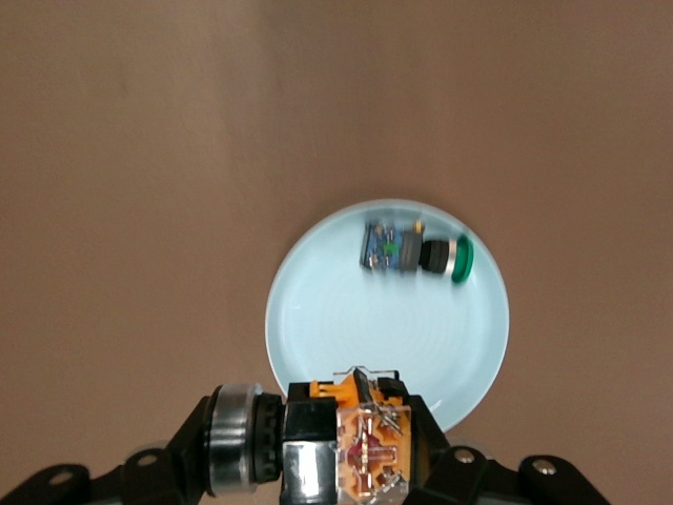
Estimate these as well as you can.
- what is the distance from camera to pixel x=470, y=31 minus the distance to the point seen at x=363, y=443
Say it as you would aloud.
- nineteen centimetres
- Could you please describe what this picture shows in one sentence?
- A robot gripper's dark jaws are around a black, orange and clear component with a metal ring, above a brown surface where a pale blue plate carries a smaller component with a green end.
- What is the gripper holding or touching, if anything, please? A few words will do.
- A black, orange and clear switch-like component
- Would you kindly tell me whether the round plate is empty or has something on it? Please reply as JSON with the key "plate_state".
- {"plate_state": "has something on it"}
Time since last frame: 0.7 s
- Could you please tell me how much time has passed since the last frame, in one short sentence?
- It has been 0.7 s since the last frame.
